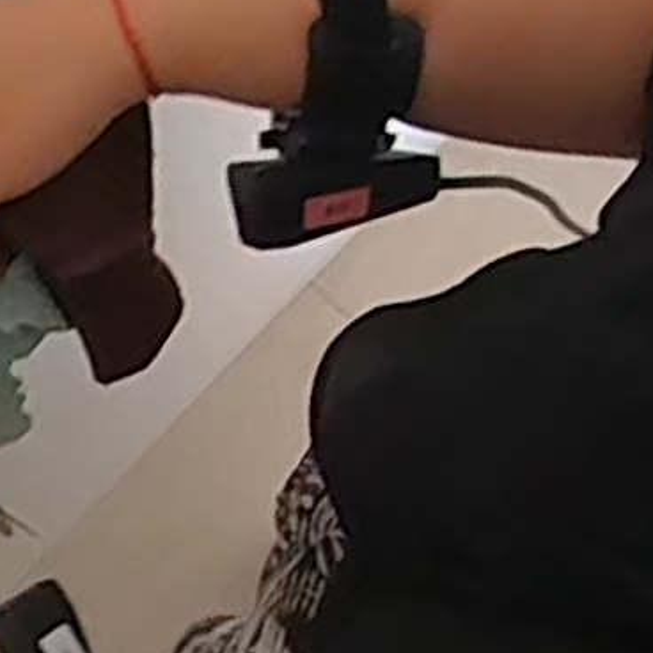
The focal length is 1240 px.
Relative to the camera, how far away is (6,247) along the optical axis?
401mm

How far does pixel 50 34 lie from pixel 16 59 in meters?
0.012

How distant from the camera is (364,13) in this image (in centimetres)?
38.8

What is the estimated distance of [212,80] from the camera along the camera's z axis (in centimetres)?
39.1

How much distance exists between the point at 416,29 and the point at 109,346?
15.9 centimetres

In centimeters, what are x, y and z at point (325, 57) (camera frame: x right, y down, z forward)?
(0.0, -8.5, 39.6)

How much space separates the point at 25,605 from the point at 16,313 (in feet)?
0.324

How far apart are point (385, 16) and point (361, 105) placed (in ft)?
0.108

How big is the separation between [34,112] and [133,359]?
4.59 inches

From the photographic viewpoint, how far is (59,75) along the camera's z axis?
369mm

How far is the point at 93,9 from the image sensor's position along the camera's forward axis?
1.207ft

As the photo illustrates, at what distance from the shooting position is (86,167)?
0.418 metres

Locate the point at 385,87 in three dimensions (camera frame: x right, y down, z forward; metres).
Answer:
(0.019, -0.077, 0.406)

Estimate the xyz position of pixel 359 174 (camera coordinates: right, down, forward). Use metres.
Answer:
(0.011, -0.052, 0.427)

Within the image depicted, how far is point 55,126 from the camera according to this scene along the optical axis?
376 millimetres

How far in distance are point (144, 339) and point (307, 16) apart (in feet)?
0.449

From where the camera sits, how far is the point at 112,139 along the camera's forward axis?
421 millimetres

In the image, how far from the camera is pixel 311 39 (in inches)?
15.17
